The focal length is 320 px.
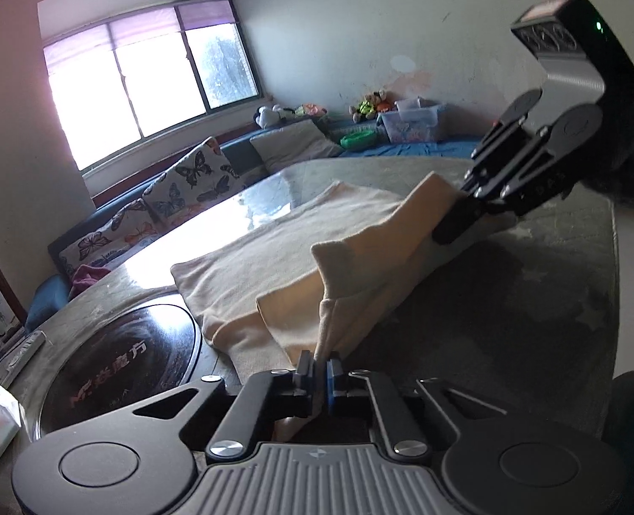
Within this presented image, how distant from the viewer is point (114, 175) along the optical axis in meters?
2.150

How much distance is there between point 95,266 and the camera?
1.397 m

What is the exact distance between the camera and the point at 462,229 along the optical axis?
0.202 metres

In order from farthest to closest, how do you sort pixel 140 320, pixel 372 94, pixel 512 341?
pixel 372 94
pixel 140 320
pixel 512 341

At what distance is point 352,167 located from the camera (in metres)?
0.629

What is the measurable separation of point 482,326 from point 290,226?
0.953 feet

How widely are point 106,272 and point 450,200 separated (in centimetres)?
162.9

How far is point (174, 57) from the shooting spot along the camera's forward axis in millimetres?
2399

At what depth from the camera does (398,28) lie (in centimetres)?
181.9

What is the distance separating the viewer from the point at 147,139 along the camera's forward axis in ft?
7.927

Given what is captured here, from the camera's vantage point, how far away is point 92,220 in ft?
5.087

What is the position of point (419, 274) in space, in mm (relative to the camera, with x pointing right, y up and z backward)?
(74, -12, -218)

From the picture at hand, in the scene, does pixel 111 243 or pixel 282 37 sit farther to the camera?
pixel 282 37

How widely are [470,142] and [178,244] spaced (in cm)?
185.0

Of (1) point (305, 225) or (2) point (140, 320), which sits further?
(1) point (305, 225)

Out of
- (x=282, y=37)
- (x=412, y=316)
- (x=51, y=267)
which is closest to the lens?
(x=412, y=316)

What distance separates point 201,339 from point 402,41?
2.434 m

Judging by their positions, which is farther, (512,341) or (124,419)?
(512,341)

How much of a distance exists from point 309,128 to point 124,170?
5.166ft

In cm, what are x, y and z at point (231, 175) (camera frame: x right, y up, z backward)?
(-57.5, 56.0, -203.0)

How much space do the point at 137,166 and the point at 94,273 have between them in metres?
1.342

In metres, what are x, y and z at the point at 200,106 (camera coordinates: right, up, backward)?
(-1.152, 1.516, -2.728)

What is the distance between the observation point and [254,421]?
0.235ft
